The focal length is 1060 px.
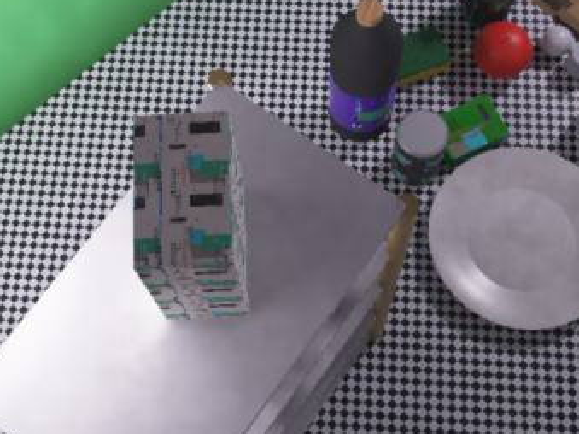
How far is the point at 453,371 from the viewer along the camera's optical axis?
54.43 inches

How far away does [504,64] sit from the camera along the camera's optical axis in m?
1.44

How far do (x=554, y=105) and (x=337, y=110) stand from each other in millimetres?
315

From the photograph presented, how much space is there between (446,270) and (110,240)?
0.64m

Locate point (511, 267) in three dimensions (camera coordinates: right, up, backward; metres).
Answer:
(0.289, -0.064, -1.415)

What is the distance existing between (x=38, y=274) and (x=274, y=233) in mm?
653

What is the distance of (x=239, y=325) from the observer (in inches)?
33.39

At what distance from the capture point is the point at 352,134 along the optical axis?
144.8 cm

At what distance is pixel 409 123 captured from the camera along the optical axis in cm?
135.0

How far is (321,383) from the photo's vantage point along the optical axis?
1234 millimetres

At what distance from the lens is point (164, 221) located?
0.70 m

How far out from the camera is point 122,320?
851 millimetres

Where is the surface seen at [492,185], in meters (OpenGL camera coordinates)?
(0.272, 0.043, -1.445)

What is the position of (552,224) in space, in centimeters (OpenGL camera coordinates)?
(34.7, -0.9, -143.1)

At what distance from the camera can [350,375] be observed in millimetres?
1384
